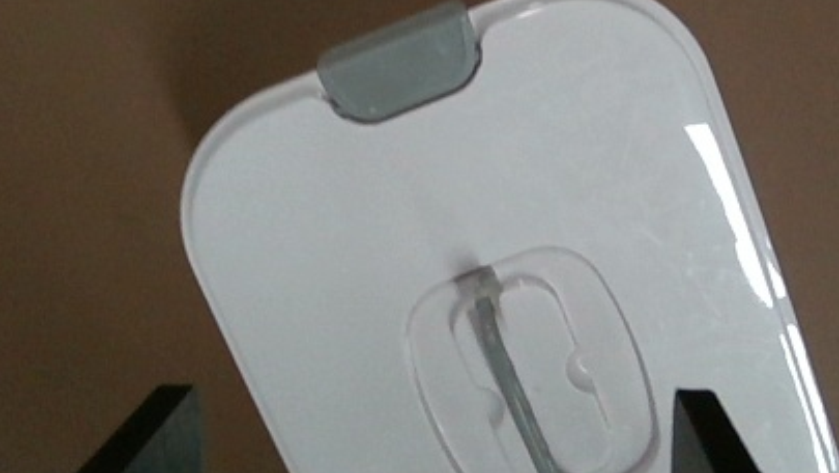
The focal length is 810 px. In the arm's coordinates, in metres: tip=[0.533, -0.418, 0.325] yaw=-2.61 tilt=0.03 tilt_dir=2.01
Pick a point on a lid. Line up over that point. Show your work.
Lid: at (475, 239)
Going straight down, the gripper lands at: (466, 234)
Offset right in the image: about 0.003 m
Offset up in the image: about -0.002 m
Image right, in the arm's axes = (cos(yaw), sin(yaw)) = (cos(-2.61), sin(-2.61)) = (-0.862, -0.507)
Image up, in the arm's axes = (-sin(yaw), cos(yaw)) = (0.507, -0.862)
Move = offset right * image right + offset up * image up = 0.003 * (-0.862, -0.507) + (-0.002) * (0.507, -0.862) = (-0.004, 0.000) m
Target = tip + move = (0.533, -0.418) + (-0.004, 0.000) = (0.529, -0.418) m
Length of the move = sqrt((-0.004)^2 + 0.000^2) = 0.004 m
Lined up before the move (within 0.02 m)? 0.004 < 0.02, so yes
